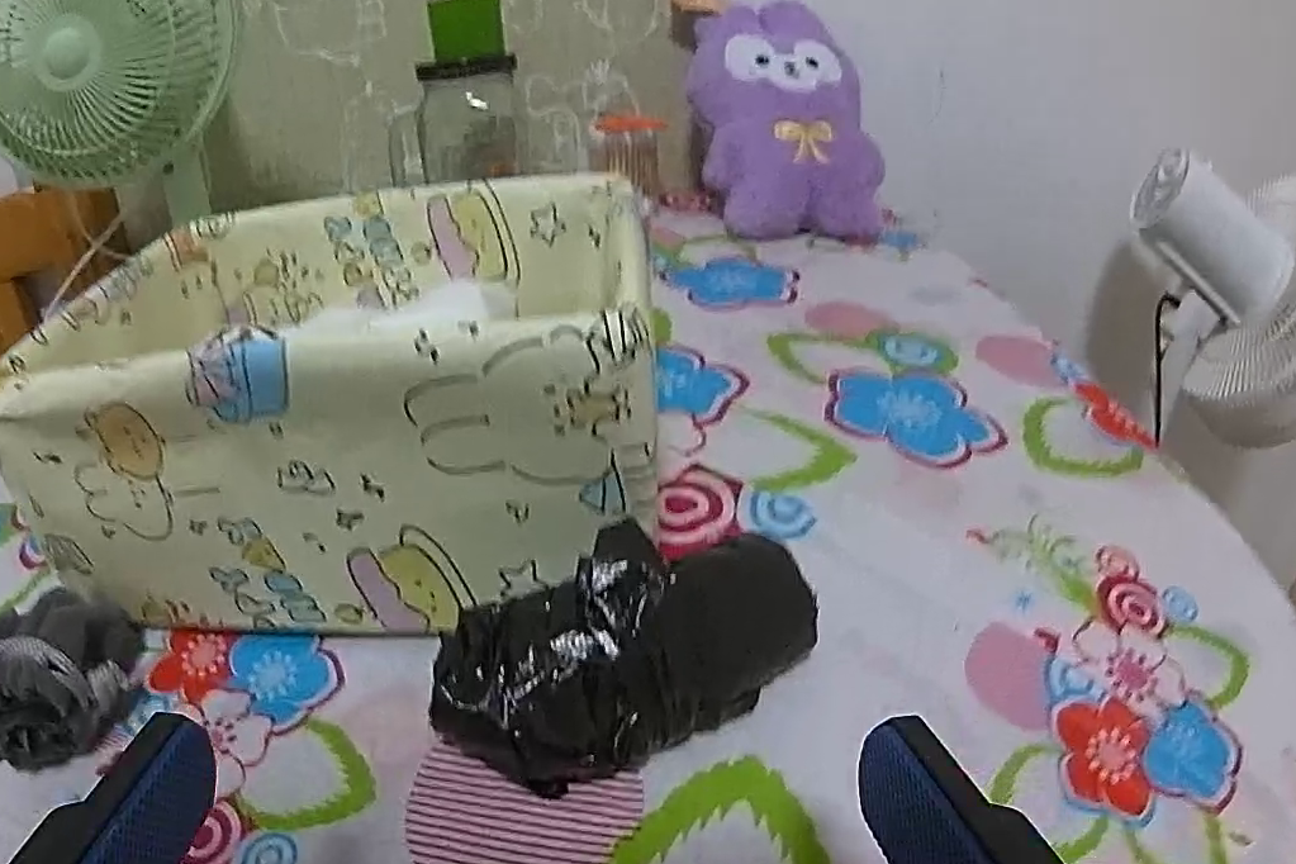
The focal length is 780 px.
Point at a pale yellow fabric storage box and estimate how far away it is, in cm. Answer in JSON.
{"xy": [207, 463], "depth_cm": 19.0}
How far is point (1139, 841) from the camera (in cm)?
13.6
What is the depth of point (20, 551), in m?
0.286
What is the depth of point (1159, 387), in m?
0.544
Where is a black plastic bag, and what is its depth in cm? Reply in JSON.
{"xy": [573, 680], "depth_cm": 17.0}
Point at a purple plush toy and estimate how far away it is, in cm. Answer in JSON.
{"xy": [791, 160], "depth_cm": 48.4}
